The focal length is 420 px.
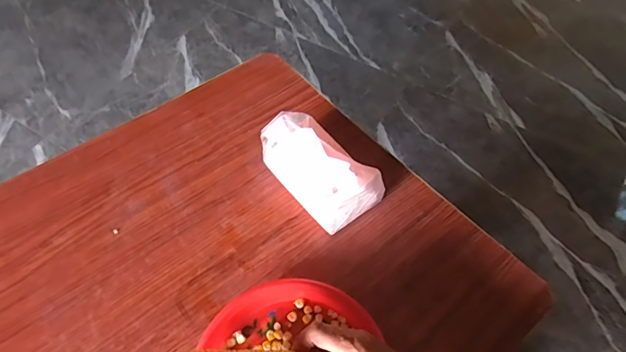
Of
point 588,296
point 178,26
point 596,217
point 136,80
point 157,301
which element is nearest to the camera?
point 157,301

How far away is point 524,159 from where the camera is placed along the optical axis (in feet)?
4.373

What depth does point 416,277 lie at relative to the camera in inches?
20.50

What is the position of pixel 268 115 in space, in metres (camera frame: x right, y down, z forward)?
(-0.071, -0.099, 0.673)

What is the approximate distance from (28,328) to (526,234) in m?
1.118

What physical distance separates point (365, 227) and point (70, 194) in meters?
0.404

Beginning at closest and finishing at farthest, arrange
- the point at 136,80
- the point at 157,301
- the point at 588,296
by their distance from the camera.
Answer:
1. the point at 157,301
2. the point at 588,296
3. the point at 136,80

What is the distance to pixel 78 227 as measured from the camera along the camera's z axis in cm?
55.4

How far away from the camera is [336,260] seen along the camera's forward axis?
0.528m

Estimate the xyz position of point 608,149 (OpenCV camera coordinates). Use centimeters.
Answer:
(102.5, -9.3, 142.8)

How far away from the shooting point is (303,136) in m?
0.543

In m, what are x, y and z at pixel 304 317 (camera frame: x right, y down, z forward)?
(-0.010, 0.161, 0.481)

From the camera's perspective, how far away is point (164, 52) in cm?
152.6

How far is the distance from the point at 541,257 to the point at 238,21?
53.48 inches

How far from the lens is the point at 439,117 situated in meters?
1.385

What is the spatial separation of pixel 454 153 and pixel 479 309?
33.87 inches

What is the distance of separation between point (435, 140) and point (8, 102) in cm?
137.1

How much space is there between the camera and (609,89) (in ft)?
5.639

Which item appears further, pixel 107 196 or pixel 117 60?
pixel 117 60

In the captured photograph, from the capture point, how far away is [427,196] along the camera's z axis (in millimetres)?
583

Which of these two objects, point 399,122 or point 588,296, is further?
point 399,122

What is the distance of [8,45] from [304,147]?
4.987 feet

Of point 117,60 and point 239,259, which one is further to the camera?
point 117,60
